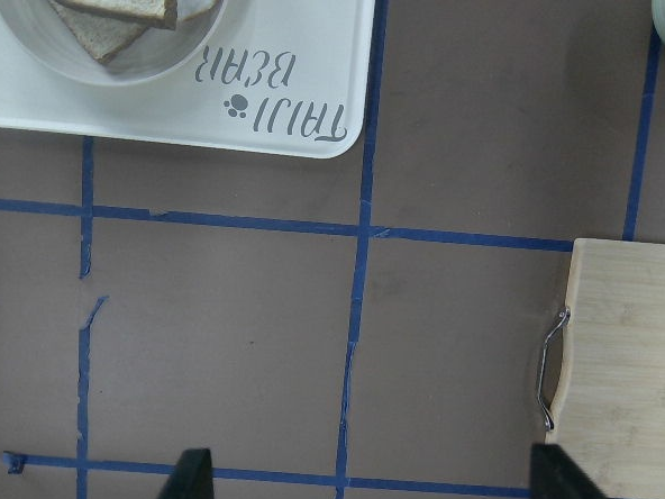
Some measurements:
teleop check: sideways distance from claw to the thin metal handle?
1. 7.8 inches to the left
2. 7.8 inches to the right
Answer: 2
Going 20 inches along the direction the fingers point: short of the thin metal handle still?
1. Yes
2. No
Answer: 2
